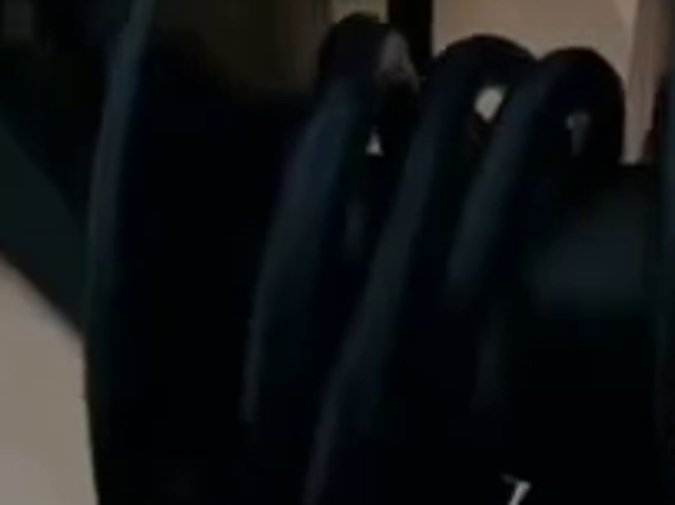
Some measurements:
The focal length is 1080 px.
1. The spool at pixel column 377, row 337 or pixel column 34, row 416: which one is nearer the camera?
spool at pixel column 377, row 337
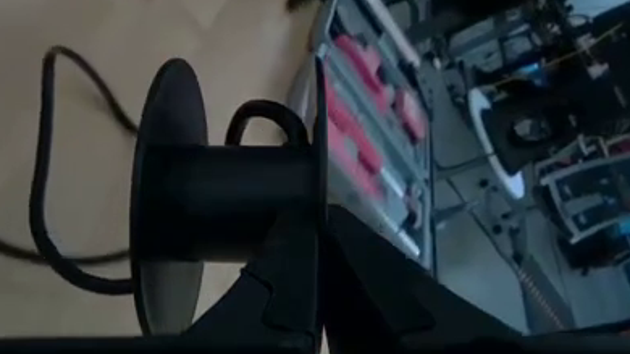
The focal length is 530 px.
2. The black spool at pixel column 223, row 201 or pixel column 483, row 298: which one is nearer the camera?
black spool at pixel column 223, row 201
